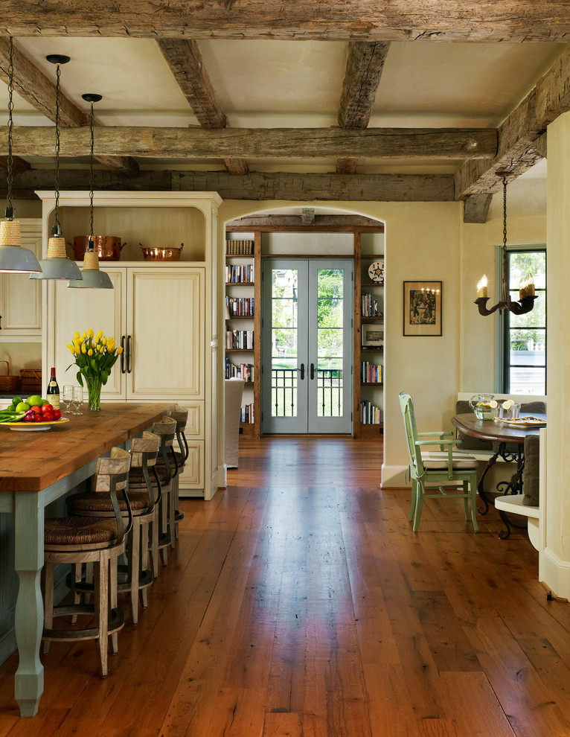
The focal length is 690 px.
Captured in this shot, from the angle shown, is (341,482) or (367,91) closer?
(367,91)

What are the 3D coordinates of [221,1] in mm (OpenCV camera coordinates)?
(-266, -1531, 2877)

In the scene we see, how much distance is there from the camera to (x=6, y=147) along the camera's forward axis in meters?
5.21

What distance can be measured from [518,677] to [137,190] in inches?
199

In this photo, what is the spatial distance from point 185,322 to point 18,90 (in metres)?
2.37

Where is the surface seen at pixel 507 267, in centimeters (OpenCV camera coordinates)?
(222, -101, 687)

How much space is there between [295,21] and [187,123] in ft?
8.41

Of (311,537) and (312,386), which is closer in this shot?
(311,537)

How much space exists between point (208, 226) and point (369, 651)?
4.01 meters

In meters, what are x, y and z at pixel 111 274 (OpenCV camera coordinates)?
(-1.52, -0.83, 6.07)

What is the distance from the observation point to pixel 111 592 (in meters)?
3.07

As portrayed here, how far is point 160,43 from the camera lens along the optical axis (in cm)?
354

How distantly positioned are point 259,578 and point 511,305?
117 inches

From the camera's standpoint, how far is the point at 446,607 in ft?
11.9

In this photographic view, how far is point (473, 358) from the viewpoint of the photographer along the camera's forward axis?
21.5ft

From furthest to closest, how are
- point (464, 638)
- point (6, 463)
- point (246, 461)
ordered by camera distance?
point (246, 461) > point (464, 638) > point (6, 463)

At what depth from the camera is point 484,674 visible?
113 inches

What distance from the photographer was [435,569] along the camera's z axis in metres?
4.25

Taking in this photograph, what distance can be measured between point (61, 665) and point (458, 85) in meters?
4.01

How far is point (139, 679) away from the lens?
2.82m

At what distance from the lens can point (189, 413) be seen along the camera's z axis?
6160 millimetres

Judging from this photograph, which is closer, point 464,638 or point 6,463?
point 6,463

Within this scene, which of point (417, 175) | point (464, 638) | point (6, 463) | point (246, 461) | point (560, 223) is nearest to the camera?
point (6, 463)
